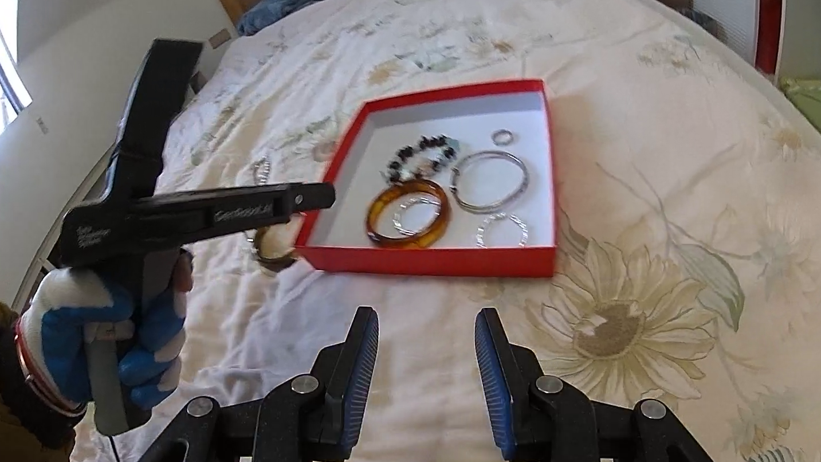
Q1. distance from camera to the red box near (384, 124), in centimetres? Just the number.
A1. 40.8

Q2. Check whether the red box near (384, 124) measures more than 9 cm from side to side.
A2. yes

